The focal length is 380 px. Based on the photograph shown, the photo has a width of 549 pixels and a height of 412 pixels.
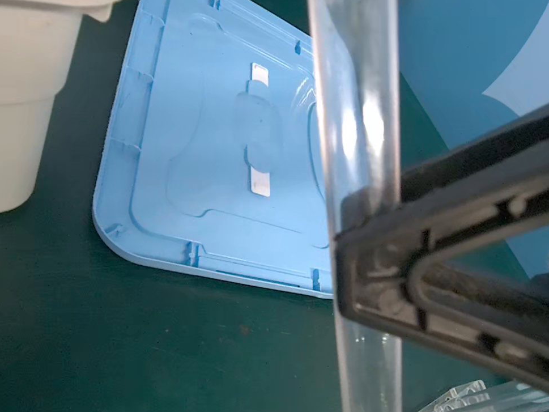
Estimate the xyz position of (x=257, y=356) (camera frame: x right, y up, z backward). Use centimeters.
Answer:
(-1.0, -10.3, -27.5)

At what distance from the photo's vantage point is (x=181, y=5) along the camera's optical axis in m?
0.416

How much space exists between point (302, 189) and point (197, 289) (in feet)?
0.468

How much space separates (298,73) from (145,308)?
0.314 meters

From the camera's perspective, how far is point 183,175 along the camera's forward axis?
31.8 cm

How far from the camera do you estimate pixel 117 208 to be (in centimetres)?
28.0

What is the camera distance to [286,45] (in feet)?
1.563

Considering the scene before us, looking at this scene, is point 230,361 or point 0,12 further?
point 230,361

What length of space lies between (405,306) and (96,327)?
0.223 m

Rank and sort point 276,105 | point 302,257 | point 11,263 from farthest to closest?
point 276,105, point 302,257, point 11,263

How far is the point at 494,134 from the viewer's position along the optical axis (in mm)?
87

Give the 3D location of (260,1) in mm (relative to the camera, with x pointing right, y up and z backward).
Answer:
(-13, 243, -515)

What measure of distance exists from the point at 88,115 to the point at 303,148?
0.190 metres

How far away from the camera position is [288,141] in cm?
39.9

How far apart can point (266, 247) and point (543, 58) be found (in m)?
0.506

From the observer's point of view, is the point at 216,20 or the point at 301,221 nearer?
the point at 301,221

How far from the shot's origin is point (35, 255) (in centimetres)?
25.0

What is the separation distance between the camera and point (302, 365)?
0.942 feet

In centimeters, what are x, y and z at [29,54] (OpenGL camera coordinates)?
(-8.7, 5.1, -15.9)

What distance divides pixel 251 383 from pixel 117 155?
180 millimetres

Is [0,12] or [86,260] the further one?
[86,260]

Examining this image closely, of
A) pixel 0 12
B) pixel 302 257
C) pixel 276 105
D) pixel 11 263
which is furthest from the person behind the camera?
pixel 276 105

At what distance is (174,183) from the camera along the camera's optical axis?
12.26 inches
